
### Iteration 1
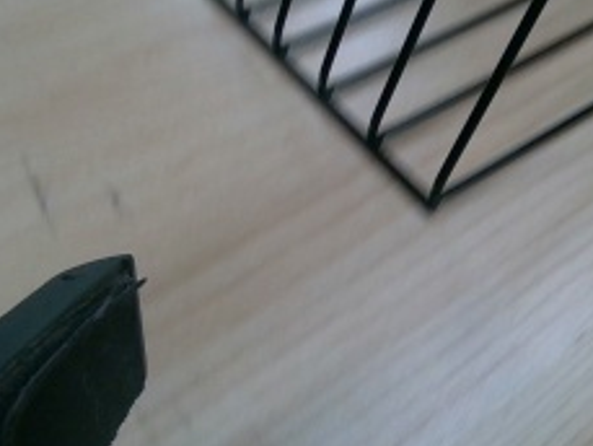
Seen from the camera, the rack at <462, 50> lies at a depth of 22.1 centimetres.
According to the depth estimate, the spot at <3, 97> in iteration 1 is 22.9 centimetres from the camera.

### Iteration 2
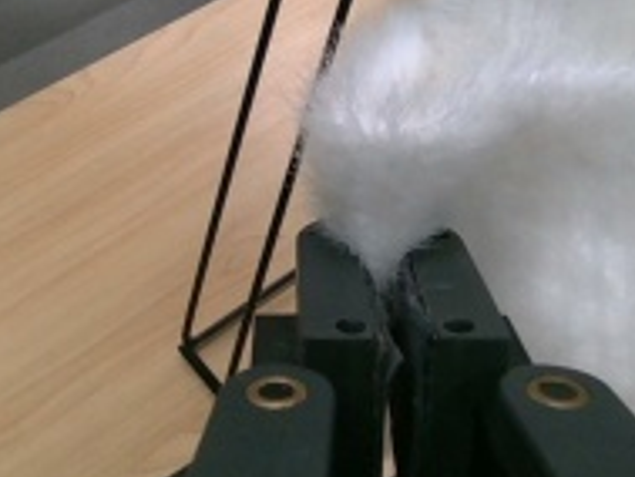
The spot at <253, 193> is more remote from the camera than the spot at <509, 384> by 28.1 centimetres.
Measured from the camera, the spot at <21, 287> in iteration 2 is 32.0 centimetres away.
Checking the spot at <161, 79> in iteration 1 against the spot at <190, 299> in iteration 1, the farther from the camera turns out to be the spot at <161, 79> in iteration 1.
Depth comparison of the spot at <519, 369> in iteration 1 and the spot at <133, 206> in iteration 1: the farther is the spot at <133, 206> in iteration 1.
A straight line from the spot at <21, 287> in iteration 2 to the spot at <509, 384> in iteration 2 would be 29.5 centimetres long.
